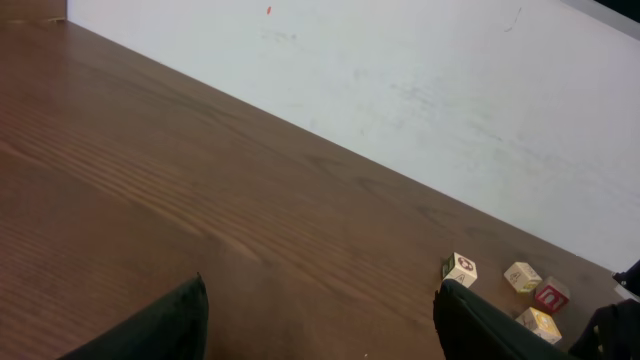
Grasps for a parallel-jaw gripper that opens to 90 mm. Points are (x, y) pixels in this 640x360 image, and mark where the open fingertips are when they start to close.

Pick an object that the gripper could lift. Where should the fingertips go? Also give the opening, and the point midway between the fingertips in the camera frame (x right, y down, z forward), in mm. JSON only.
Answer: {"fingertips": [[436, 266], [472, 285]], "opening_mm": 51, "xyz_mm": [169, 121, 413]}

